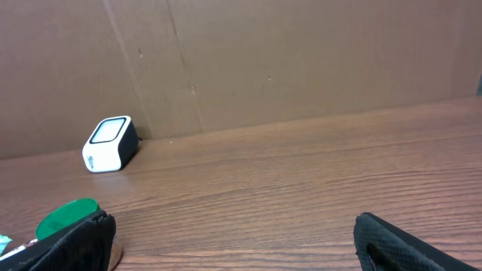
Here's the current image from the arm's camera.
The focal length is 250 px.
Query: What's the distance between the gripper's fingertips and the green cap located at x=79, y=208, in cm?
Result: 28.8 cm.
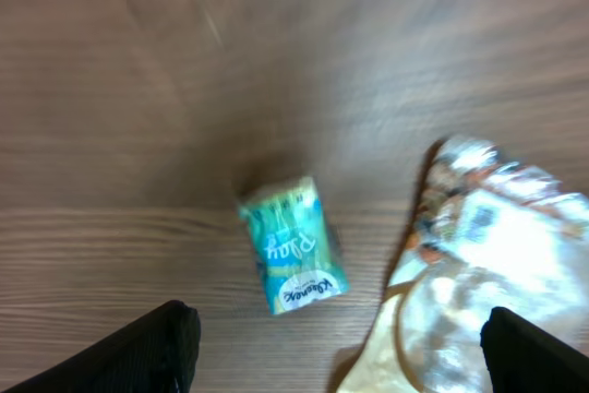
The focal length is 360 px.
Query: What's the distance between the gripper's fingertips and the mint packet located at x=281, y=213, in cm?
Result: 10.8 cm.
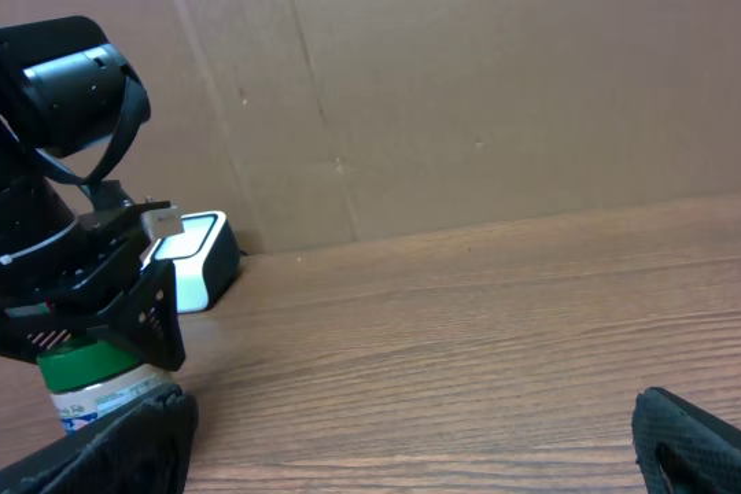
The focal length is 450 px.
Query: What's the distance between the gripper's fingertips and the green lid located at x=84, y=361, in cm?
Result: 27.8 cm.
